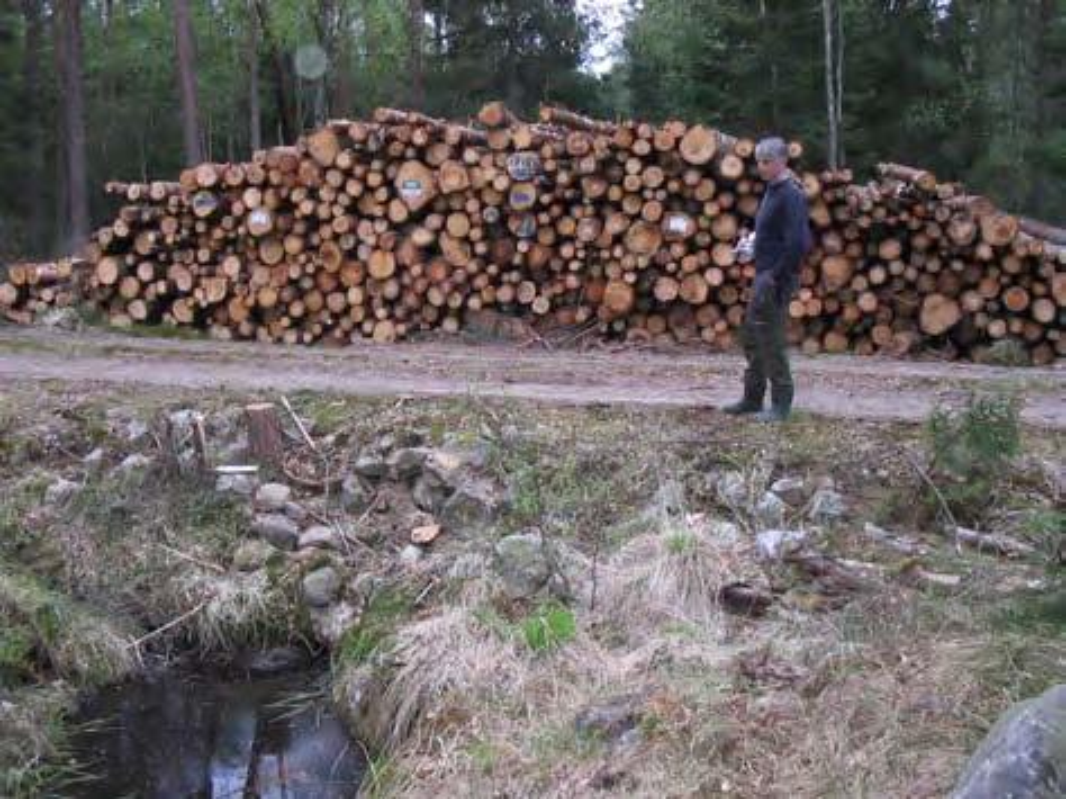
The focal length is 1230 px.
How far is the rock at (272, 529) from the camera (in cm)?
697.3
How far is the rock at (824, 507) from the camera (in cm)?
625.4
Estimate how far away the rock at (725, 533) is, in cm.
606.6
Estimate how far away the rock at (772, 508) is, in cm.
627.1
